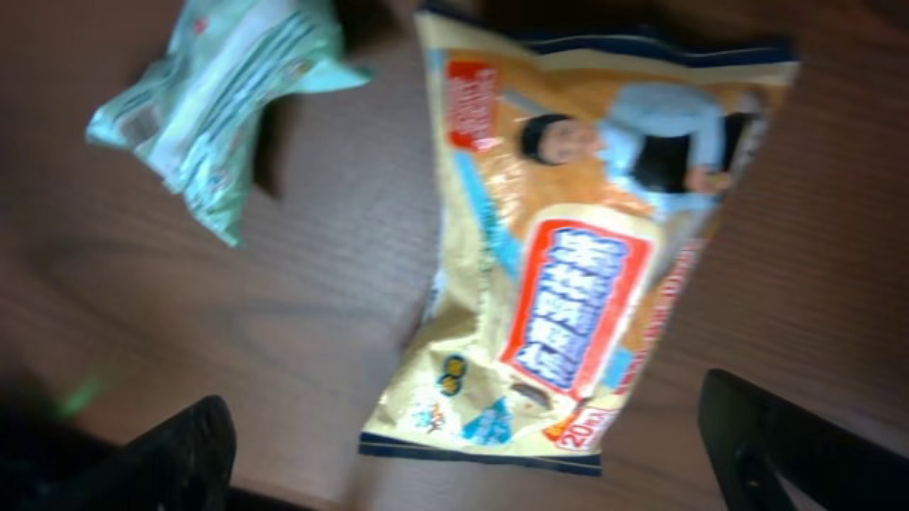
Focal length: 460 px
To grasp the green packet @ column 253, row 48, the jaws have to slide left.
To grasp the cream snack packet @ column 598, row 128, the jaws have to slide right.
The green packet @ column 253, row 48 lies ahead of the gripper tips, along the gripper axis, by 10.0 centimeters.
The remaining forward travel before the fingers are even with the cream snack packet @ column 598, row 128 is 8.0 centimeters.
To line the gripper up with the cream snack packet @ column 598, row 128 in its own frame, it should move 4.7 centimeters right and 4.6 centimeters up.
